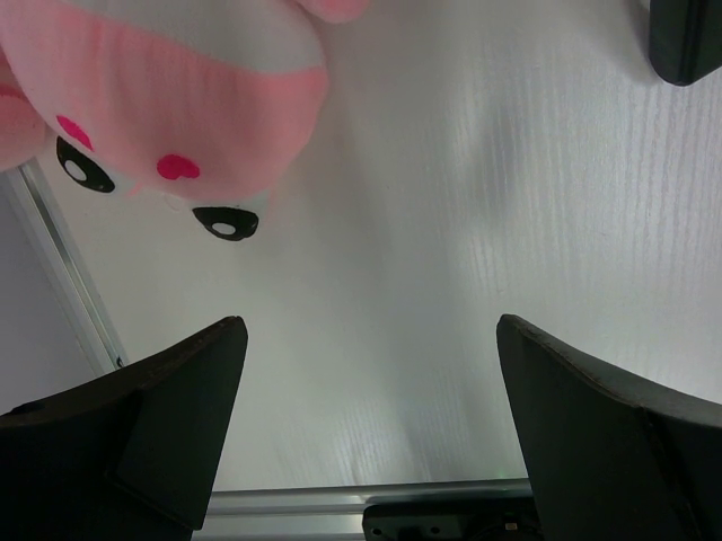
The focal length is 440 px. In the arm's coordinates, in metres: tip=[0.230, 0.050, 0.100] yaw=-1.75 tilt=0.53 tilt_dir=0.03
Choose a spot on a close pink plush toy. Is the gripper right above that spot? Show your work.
Close pink plush toy: at (188, 98)
Going straight down, the gripper lands at: (391, 250)
Offset right in the picture ~ -0.056 m
Offset up in the picture ~ 0.074 m
Picture right, in the arm's axes = (cos(yaw), sin(yaw)) = (cos(-1.75), sin(-1.75)) = (-0.178, -0.984)
Picture up, in the arm's axes = (-sin(yaw), cos(yaw)) = (0.984, -0.178)
Move = offset right * picture right + offset up * picture up = -0.056 * (-0.178, -0.984) + 0.074 * (0.984, -0.178) = (0.083, 0.042) m
Goal = tip + move = (0.230, 0.050) + (0.083, 0.042) = (0.313, 0.092) m
Distance to move = sqrt(0.083**2 + 0.042**2) = 0.093 m
Lined up (within 0.02 m)? 0.093 >= 0.02, so no
